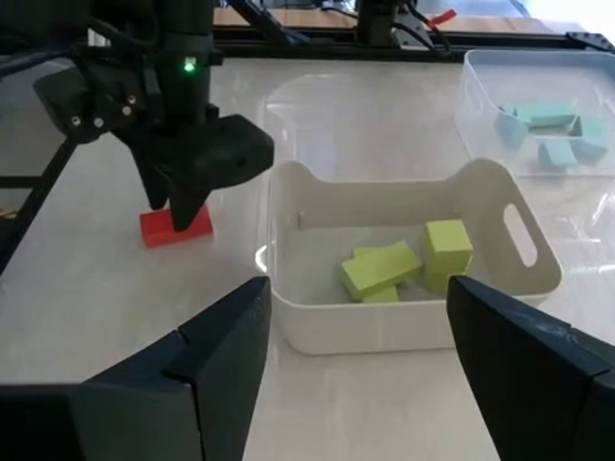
If a finger tracing straight across the picture must touch the red block at (158, 231) before the small teal block at (556, 155), does it start from the right or left?
1) left
2) right
=> 1
Hit the small teal block at (556, 155) from its right side, as seen in the image: would it move toward the picture's middle?
1) no
2) yes
=> 2
If this image were a map with north pointing up, which of the small teal block at (556, 155) or the red block at (158, 231) would lie further north?
1) the red block
2) the small teal block
=> 2
